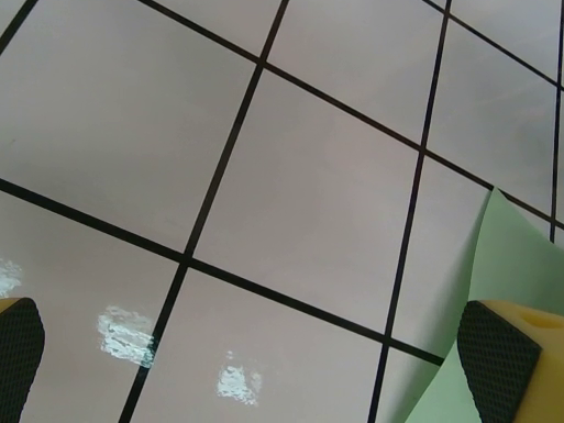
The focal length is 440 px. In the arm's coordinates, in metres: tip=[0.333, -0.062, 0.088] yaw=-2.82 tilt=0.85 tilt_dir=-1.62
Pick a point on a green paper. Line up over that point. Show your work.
Green paper: at (521, 268)
Going straight down, the gripper lands at: (167, 312)
Gap right in the picture: about 0.194 m
Gap up in the picture: about 0.022 m
Picture right, in the arm's axes = (cos(yaw), sin(yaw)) = (cos(-2.82), sin(-2.82)) = (-0.949, -0.316)
Picture up, in the arm's axes = (-sin(yaw), cos(yaw)) = (0.316, -0.949)
Move = gap right * picture right + gap up * picture up = 0.194 * (-0.949, -0.316) + 0.022 * (0.316, -0.949) = (-0.177, -0.082) m
New position = tip + move = (0.333, -0.062) + (-0.177, -0.082) = (0.156, -0.144) m
Length of the move = sqrt((-0.177)^2 + (-0.082)^2) = 0.195 m
Lined up already (within 0.02 m)? 0.195 >= 0.02, so no
